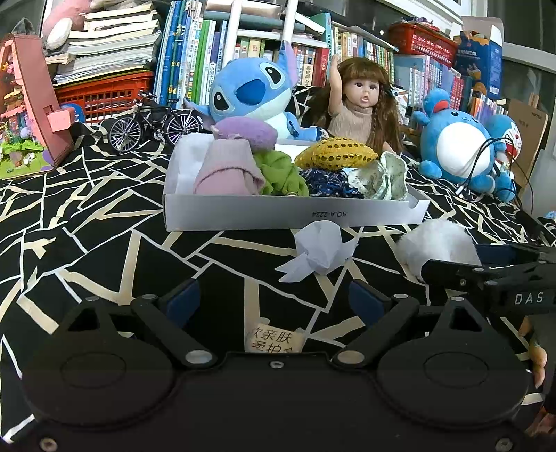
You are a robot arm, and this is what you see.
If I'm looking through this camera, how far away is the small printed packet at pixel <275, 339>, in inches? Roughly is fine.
Looks like 5in.
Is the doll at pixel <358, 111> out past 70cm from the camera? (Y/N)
N
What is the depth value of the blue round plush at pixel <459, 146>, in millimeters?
455mm.
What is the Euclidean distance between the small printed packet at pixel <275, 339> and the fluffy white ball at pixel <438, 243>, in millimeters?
About 159mm, straight-line.
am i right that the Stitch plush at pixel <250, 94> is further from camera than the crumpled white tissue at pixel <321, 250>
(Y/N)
Y
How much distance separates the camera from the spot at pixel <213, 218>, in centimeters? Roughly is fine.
Depth: 22cm.
